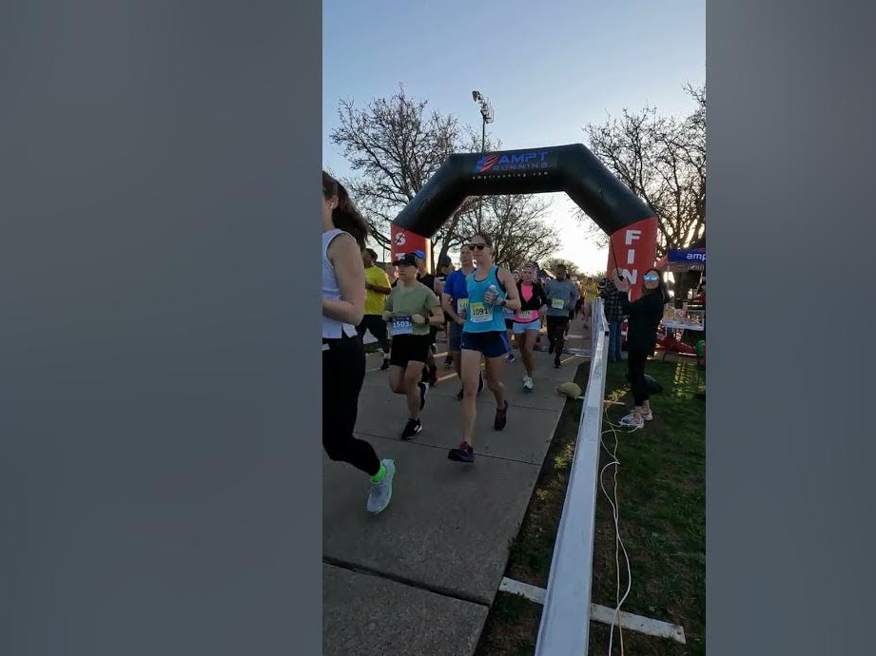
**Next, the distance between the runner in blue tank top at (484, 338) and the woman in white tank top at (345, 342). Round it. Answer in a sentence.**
Measured point to point, the runner in blue tank top at (484, 338) and the woman in white tank top at (345, 342) are 1.5 m apart.

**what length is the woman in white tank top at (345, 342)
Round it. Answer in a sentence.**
Physically, the woman in white tank top at (345, 342) is about 1.7 m in length.

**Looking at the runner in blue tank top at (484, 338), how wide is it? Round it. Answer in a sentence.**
From the image, the width of the runner in blue tank top at (484, 338) is estimated at 0.4 m.

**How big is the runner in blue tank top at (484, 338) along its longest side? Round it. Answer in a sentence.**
The object referred to as the runner in blue tank top at (484, 338) is roughly 1.7 m long.

